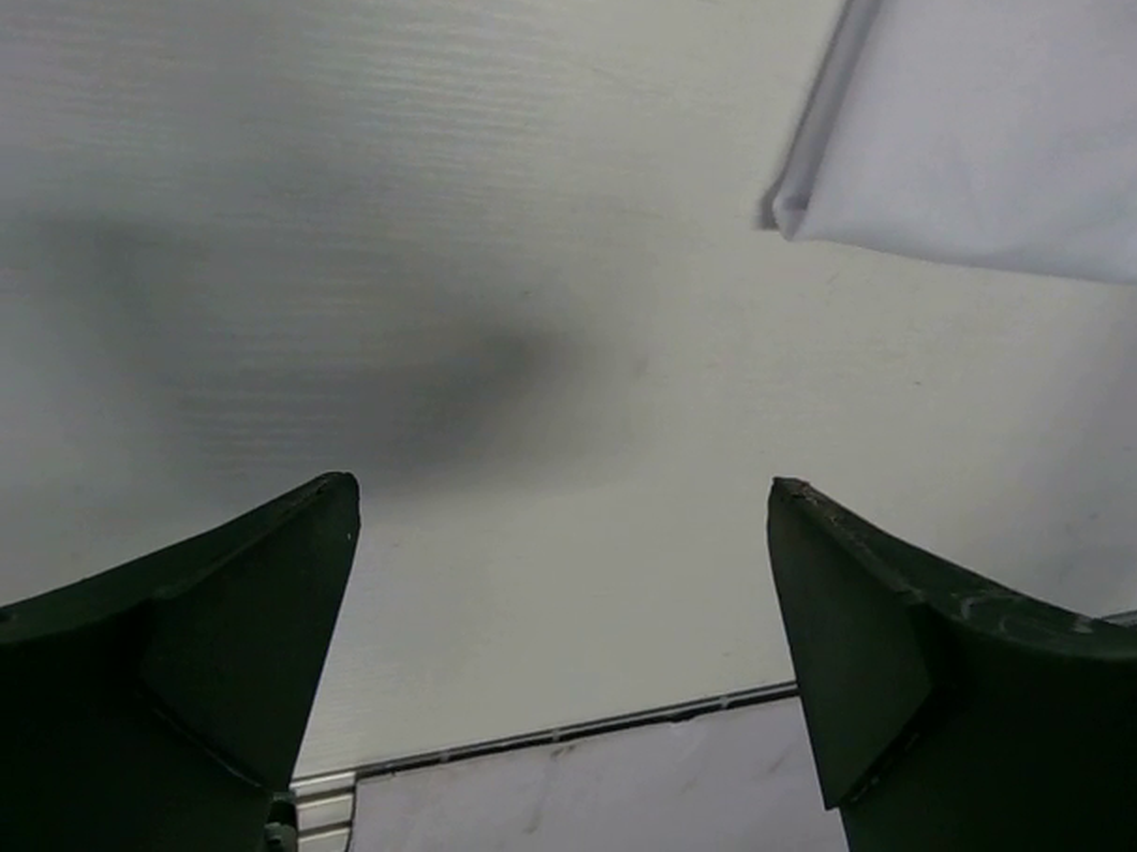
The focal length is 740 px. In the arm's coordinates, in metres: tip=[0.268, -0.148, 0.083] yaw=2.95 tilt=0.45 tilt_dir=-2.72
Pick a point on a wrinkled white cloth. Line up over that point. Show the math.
Wrinkled white cloth: pixel (1004, 122)
Going straight down, the gripper lands at: (471, 325)
Offset right in the image ≈ 0.170 m
Offset up in the image ≈ 0.040 m
Image right, in the arm's axes = (cos(yaw), sin(yaw)) = (cos(2.95), sin(2.95)) = (-0.982, 0.190)
Image up, in the arm's axes = (-sin(yaw), cos(yaw)) = (-0.190, -0.982)
Move = offset right × image right + offset up × image up = 0.170 × (-0.982, 0.190) + 0.040 × (-0.190, -0.982) = (-0.175, -0.007) m
New position = tip + move = (0.268, -0.148) + (-0.175, -0.007) = (0.093, -0.155) m
Length of the move = √((-0.175)² + (-0.007)²) = 0.175 m
Lined up before the move (within 0.02 m)? 0.175 ≥ 0.02, so no
